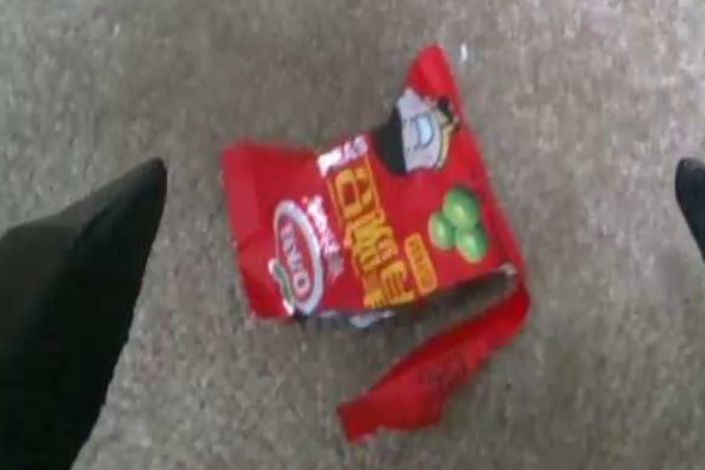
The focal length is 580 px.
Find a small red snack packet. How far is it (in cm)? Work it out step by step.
Location: (365, 227)
Edges: (249, 303), (499, 209)
Apparent size = sqrt((499 - 249)^2 + (303 - 209)^2) = 267 px
True size: about 6.5 cm
Depth = focal length * true size / apparent size = 580 * 6.5 / 267 = 14.1 cm
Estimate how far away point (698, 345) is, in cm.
14.7
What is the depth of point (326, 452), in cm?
14.1
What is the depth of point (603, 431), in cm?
14.2
